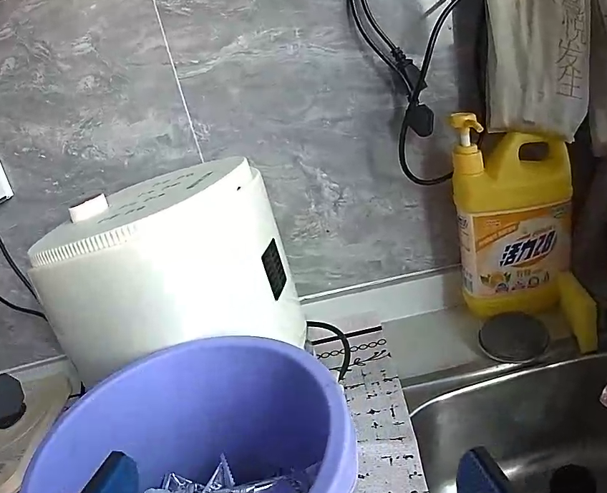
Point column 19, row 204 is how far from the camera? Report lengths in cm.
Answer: 49.6 cm
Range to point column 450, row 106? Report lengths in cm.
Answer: 47.0 cm
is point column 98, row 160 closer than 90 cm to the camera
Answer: Yes
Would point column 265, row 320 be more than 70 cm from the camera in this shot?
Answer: No
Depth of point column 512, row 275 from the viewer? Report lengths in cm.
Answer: 46.1 cm
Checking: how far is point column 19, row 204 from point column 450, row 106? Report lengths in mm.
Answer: 547 mm
